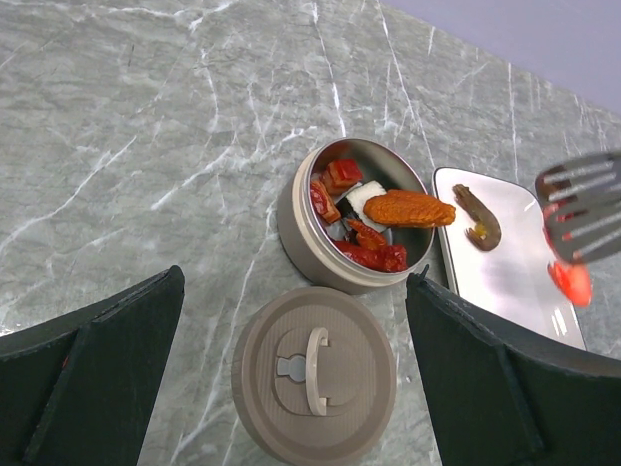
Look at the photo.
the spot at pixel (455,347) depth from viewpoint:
0.098 m
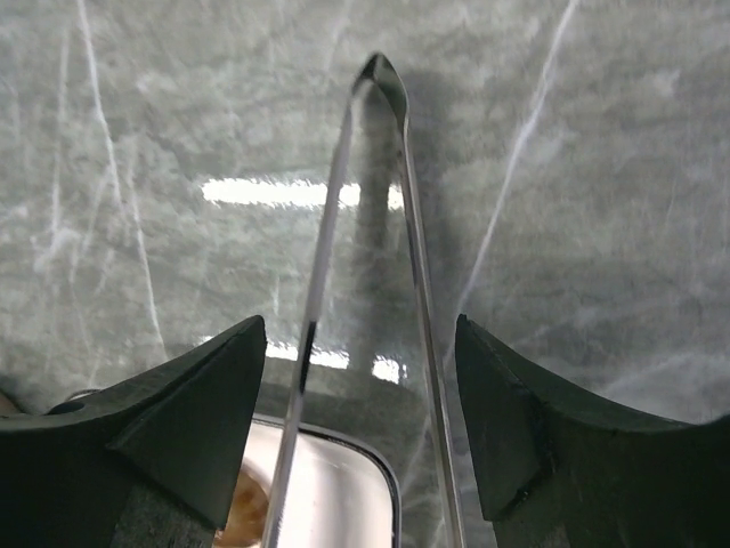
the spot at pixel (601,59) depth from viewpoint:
0.144 m
